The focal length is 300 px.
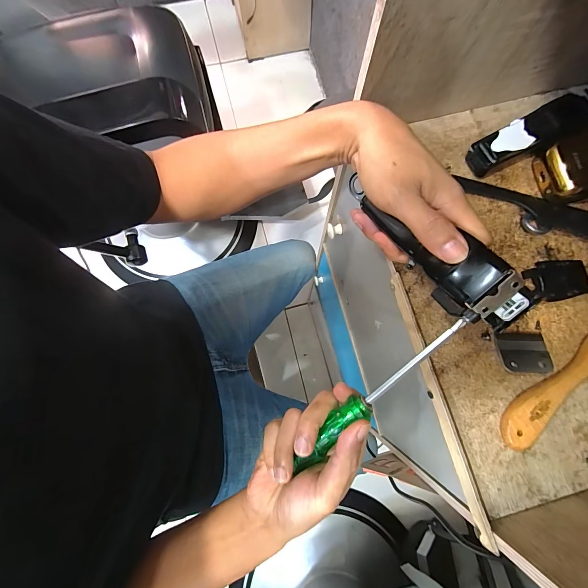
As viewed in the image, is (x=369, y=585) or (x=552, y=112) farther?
(x=369, y=585)

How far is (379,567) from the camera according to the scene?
2.877ft

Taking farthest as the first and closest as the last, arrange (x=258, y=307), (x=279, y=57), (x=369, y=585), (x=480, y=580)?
(x=279, y=57) > (x=480, y=580) > (x=369, y=585) > (x=258, y=307)

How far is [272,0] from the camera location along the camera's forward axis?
3.959ft

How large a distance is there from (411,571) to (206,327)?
2.857 feet

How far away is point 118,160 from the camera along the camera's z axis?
0.309 meters

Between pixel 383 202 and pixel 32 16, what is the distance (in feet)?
3.242

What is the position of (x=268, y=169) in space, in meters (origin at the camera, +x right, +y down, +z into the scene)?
(-0.025, -0.125, 0.306)

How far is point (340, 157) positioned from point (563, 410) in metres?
0.303

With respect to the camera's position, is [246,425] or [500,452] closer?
[500,452]

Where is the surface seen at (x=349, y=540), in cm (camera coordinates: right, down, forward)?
(17.9, 79.7, 95.6)

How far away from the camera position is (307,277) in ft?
2.495

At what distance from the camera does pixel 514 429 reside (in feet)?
0.817

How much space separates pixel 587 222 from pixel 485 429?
0.231 metres

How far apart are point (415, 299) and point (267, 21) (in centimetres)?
152.5

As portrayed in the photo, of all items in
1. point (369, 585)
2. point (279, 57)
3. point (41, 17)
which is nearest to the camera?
point (41, 17)

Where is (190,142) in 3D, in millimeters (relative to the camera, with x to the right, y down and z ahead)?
(-112, -164, 332)

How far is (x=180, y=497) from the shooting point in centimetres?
37.7

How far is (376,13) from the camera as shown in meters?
0.214

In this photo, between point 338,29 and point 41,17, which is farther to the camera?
point 338,29

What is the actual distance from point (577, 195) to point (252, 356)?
3.037 feet

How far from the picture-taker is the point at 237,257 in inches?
26.63

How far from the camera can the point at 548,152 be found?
0.297 meters
